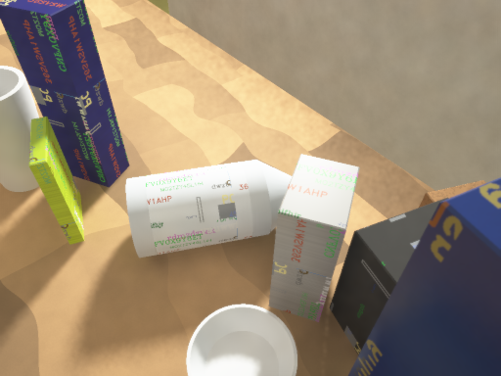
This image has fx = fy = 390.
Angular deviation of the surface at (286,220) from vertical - 1 deg
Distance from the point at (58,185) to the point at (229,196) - 130 millimeters
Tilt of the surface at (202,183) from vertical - 81 deg
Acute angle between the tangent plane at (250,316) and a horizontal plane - 67 deg
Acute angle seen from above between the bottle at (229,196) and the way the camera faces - 76 deg
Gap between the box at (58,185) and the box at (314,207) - 172 millimeters
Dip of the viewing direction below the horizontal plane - 45 deg
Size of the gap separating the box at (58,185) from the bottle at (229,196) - 49 millimeters
